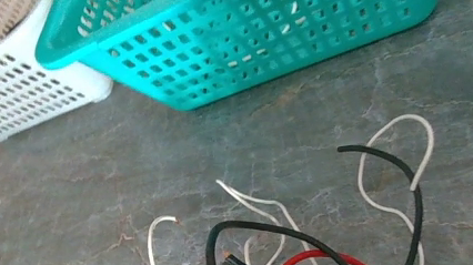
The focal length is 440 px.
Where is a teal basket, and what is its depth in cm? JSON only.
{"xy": [193, 19], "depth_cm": 23.1}
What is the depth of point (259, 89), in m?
0.311
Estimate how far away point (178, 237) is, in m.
0.283
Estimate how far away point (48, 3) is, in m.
0.311
